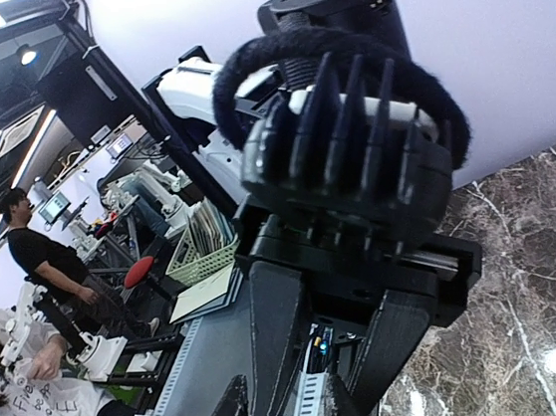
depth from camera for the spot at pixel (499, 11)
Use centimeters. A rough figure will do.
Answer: 40 cm.
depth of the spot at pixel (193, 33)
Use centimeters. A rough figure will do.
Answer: 54 cm.
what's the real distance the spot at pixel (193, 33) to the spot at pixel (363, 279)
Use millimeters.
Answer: 566 mm.
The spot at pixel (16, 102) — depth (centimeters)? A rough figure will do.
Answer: 386 cm.
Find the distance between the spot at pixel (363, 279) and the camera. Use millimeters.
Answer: 114 mm.
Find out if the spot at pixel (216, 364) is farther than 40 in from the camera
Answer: No.
